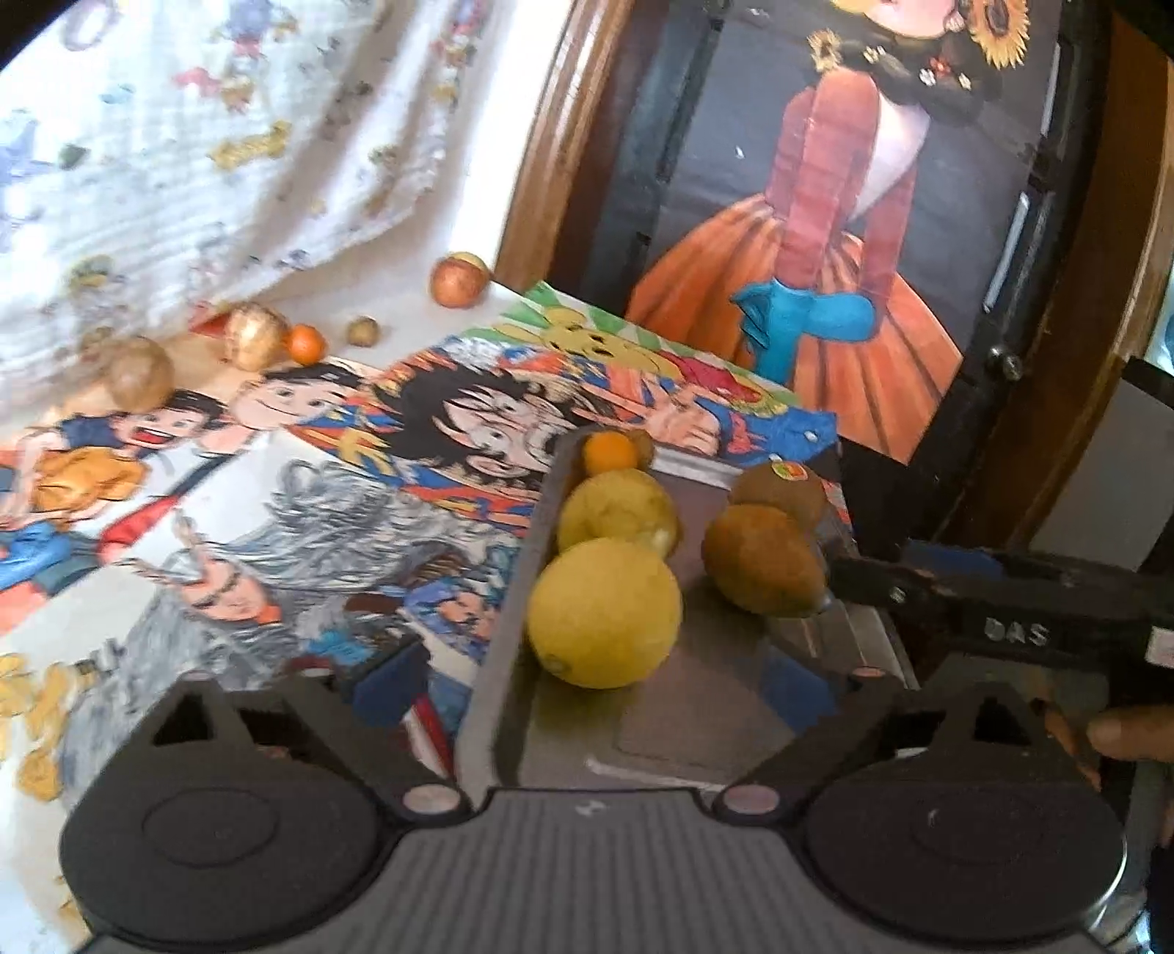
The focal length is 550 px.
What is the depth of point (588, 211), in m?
0.801
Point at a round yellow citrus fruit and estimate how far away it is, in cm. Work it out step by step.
Pixel: (605, 607)
Endpoints: (584, 687), (624, 541)
Size in the image = sqrt((624 - 584)^2 + (687 - 541)^2) = 151 px
Actual size ≈ 5.4 cm
Distance from the camera = focal length * actual size / size in the image = 550 * 5.4 / 151 = 19.7 cm
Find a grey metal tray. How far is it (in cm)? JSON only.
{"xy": [695, 723], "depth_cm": 19.8}
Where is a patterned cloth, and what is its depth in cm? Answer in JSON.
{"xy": [189, 153], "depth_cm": 20.1}
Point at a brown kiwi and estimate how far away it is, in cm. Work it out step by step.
Pixel: (760, 558)
Endpoints: (764, 505), (764, 615)
Size in the image = 615 - 505 = 110 px
Actual size ≈ 5.1 cm
Distance from the camera = focal length * actual size / size in the image = 550 * 5.1 / 110 = 25.5 cm
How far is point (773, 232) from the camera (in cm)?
76.2
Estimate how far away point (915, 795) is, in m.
0.051
